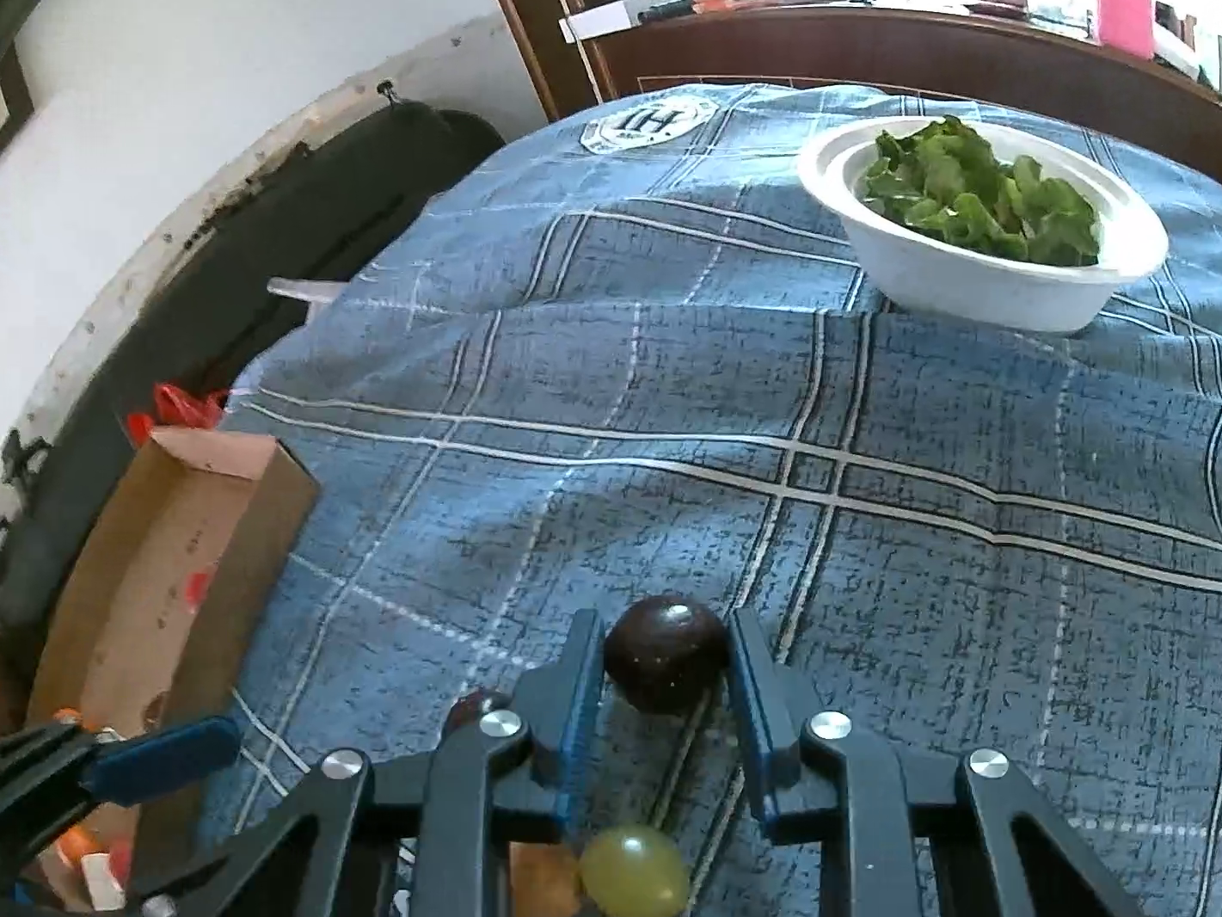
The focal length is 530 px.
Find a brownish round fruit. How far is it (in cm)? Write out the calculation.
Position in the image: (669, 647)
Endpoints: (626, 697), (705, 606)
Size in pixels = √((705 − 626)² + (697 − 606)²) = 121 px
True size ≈ 2.8 cm
Distance from the camera = focal length × true size / size in pixels = 530 × 2.8 / 121 = 12.3 cm
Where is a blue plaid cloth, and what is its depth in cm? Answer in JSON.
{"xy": [617, 375], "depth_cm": 20.0}
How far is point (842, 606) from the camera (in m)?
0.13
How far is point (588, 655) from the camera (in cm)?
10.1
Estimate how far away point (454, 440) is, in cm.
20.8
